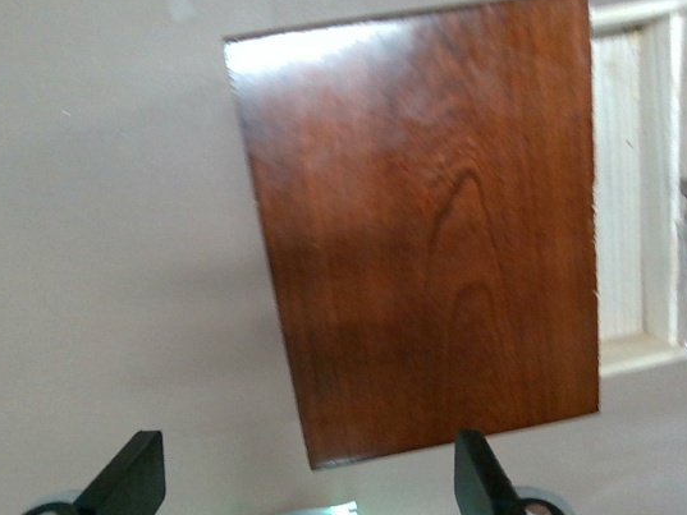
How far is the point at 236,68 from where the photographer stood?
33.6 cm

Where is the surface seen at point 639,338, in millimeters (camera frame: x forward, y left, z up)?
(655, -392, -107)

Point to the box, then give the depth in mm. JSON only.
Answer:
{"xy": [426, 225], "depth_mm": 374}

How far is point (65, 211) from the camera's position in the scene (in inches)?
21.60

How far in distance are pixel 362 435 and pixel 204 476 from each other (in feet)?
1.105

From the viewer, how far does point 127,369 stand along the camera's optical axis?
60.1cm

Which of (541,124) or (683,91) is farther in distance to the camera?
(683,91)

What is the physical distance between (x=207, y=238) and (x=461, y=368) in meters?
0.321

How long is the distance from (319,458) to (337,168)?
0.238 metres

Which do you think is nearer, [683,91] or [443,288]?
[443,288]

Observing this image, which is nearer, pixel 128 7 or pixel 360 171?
pixel 360 171

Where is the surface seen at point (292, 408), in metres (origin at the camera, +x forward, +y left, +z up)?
(0.634, 0.065, -0.193)

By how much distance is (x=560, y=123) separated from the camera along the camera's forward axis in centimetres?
36.5

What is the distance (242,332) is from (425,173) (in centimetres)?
33.8

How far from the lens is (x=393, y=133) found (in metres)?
0.355

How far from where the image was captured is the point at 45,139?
528 millimetres

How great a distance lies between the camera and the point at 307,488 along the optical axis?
26.20 inches

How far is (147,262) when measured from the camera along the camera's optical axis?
1.875 feet
